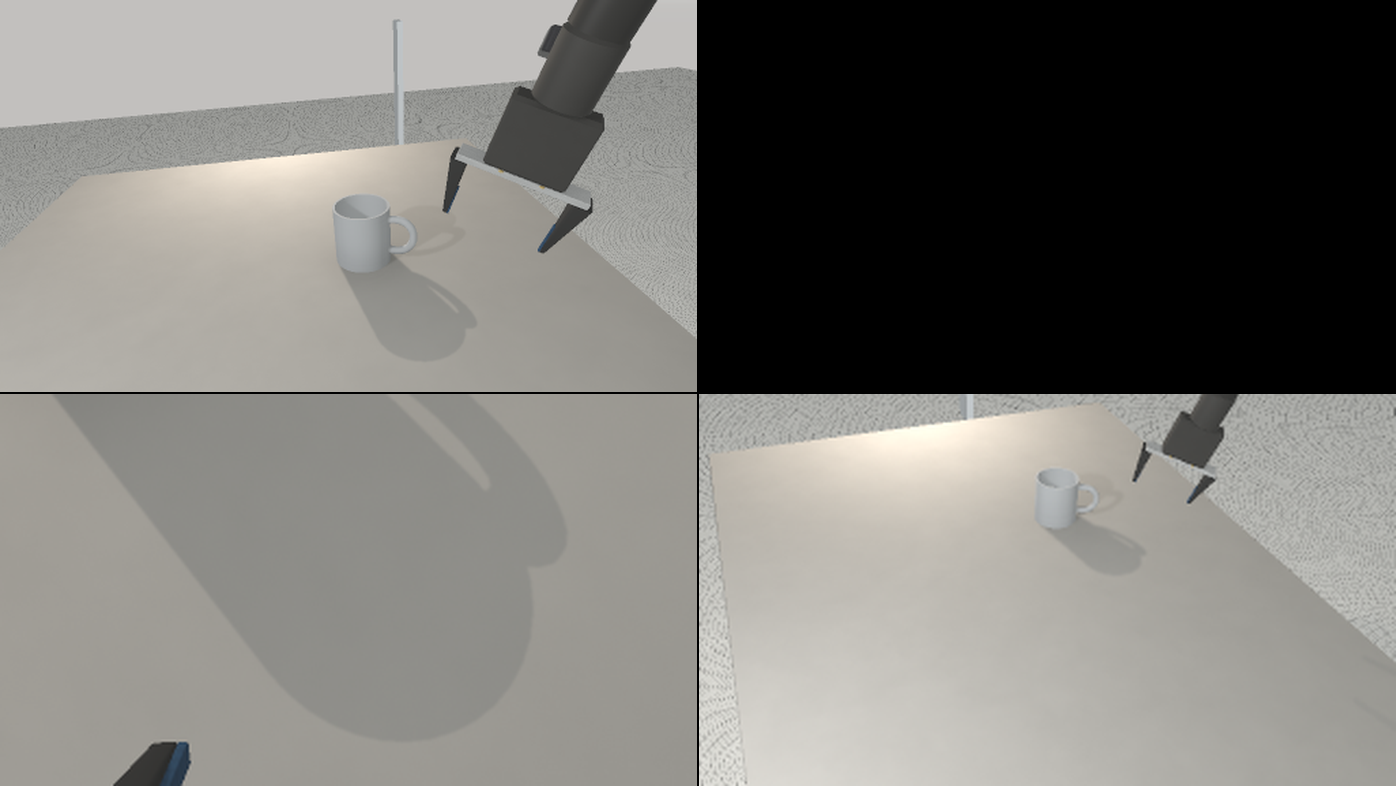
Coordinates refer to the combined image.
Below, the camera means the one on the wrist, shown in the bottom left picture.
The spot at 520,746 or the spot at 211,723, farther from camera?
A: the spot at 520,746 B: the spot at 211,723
B
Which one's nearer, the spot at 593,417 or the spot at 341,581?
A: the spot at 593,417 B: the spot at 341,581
A
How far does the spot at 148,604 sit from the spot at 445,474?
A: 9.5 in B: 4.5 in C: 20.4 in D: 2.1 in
B
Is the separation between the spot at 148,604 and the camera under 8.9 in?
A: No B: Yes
A
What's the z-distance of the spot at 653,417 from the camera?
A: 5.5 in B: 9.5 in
B
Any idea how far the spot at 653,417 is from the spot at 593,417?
0.6 in
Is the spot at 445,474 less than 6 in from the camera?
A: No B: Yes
A
